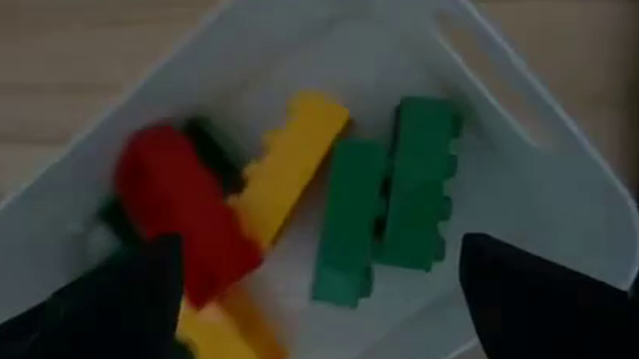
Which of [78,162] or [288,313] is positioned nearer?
[78,162]

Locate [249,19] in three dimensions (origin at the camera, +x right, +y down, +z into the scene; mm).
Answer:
(-24, -53, 167)

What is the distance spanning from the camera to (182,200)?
18.6 centimetres

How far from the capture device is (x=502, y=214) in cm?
22.1

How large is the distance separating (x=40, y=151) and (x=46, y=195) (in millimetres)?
89

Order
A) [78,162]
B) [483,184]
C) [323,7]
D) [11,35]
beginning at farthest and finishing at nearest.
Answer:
[11,35] > [483,184] > [323,7] > [78,162]

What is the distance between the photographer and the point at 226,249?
0.185 metres

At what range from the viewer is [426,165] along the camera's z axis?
0.632ft

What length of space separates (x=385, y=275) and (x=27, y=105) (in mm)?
193

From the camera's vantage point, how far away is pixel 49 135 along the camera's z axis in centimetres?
24.5

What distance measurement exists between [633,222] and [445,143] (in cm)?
6.5

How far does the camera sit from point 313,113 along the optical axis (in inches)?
7.98

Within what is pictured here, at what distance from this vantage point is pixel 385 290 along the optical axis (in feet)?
0.750

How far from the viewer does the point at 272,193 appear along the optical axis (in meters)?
0.197

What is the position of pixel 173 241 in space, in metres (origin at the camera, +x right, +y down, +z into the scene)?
(-0.029, 0.012, 0.100)

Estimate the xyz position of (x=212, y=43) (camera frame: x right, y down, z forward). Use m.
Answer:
(-0.035, -0.044, 0.163)

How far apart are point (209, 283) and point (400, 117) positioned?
9.4 centimetres

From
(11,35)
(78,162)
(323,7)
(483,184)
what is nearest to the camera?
(78,162)

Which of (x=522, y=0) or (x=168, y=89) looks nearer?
(x=168, y=89)

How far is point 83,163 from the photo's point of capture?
0.172 m

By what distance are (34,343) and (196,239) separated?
0.416 ft

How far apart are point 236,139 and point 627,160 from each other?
163 mm

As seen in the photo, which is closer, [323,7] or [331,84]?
[323,7]
